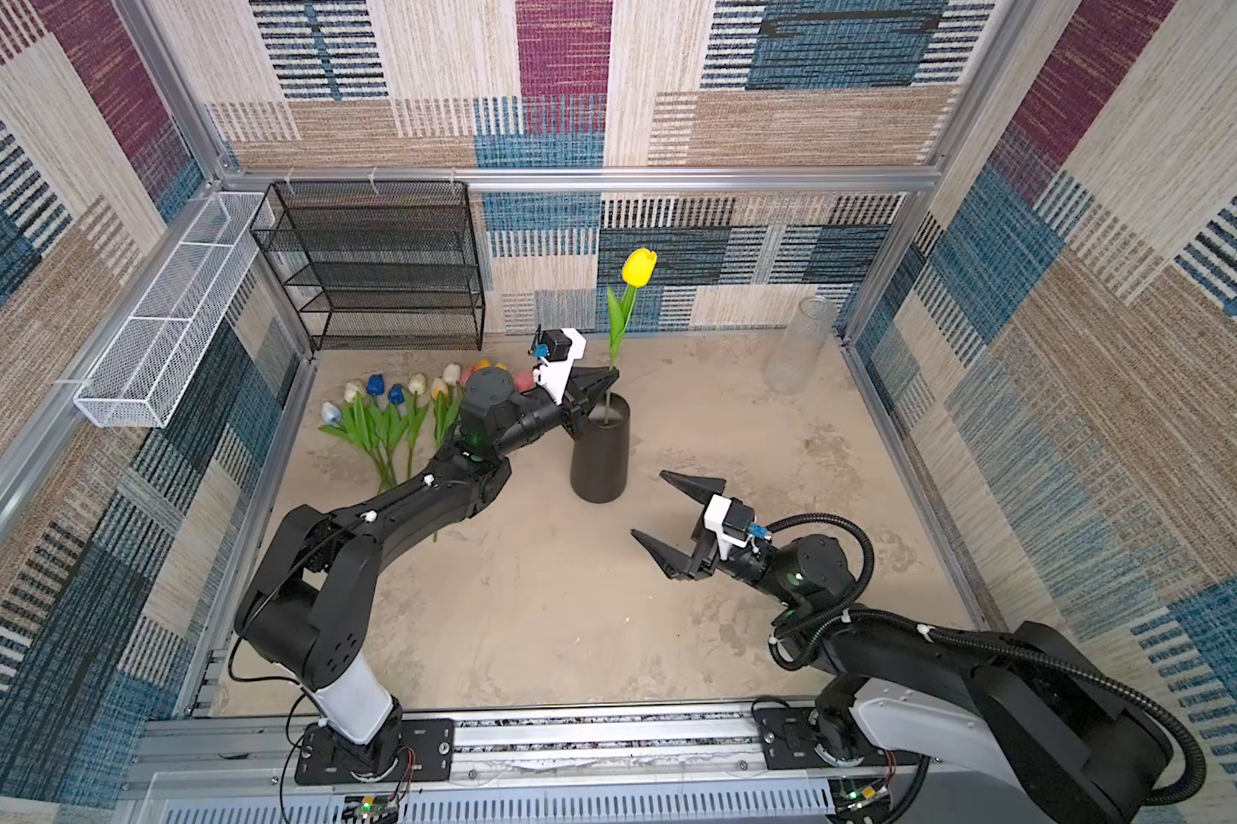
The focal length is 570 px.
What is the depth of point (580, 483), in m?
0.996
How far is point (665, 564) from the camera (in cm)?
70.7
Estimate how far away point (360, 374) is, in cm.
117.5
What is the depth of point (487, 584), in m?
0.892
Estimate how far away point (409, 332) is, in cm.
125.1
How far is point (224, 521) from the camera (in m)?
0.955
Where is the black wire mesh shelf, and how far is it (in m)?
(365, 273), 1.139 m
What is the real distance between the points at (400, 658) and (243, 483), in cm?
45.1
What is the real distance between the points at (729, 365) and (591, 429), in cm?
48.8
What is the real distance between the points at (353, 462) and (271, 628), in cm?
58.7
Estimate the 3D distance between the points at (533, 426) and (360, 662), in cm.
31.9
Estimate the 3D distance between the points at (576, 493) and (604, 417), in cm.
20.1
